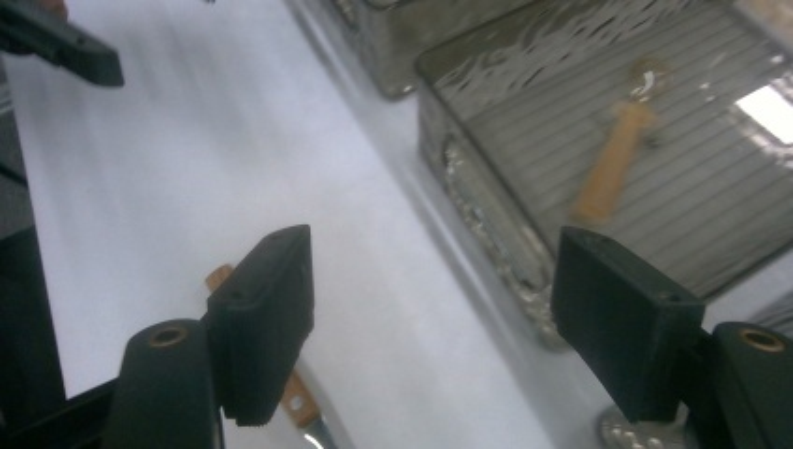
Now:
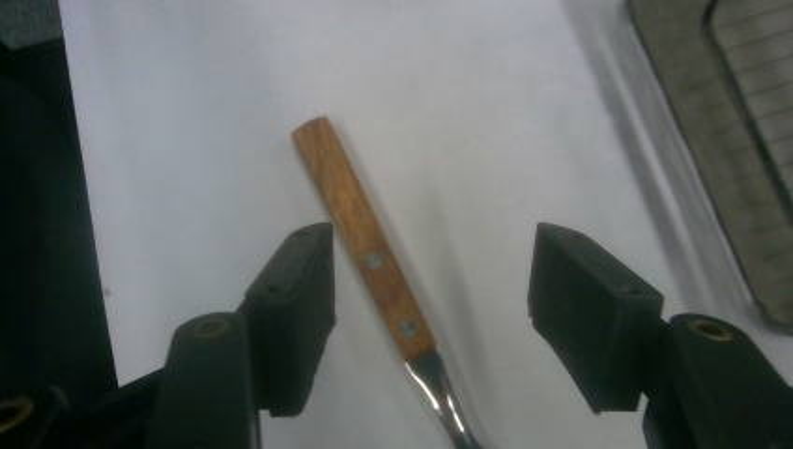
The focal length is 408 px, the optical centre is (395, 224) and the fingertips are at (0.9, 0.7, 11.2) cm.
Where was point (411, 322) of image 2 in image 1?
[299, 398]
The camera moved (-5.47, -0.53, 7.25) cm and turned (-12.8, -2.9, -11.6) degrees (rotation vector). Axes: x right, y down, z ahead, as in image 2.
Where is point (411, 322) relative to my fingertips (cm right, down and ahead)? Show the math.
Match in image 1: (299, 398)
Lens distortion: small
Without the rotation = (299, 398) rotated by (12.8, 2.9, 11.6) degrees = (304, 279)
Disparity in x = 304 - 411 = -107 px
Pixels from centre = 304 - 395 = -91 px
Depth = (focal length * move right - pixels from centre * move ahead) / disparity = (408 * (-5.47) - (-91) * 7.25) / (-107) = (-2231.76 - (-659.75)) / (-107) = -1572.01 / (-107) = 14.7 cm
Right of the camera = (x - centre x) * depth / focal length = (411 - 395) * 14.7 / 408 = 0.6 cm
Down from the camera = (y - centre y) * depth / focal length = (322 - 224) * 14.7 / 408 = 3.5 cm
From the fingertips = (right, down, depth) - fingertips = (0.6, 3.5, 14.7) - (0.9, 0.7, 11.2) = (-0.3, 2.8, 3.5) cm
Between the fingers? no
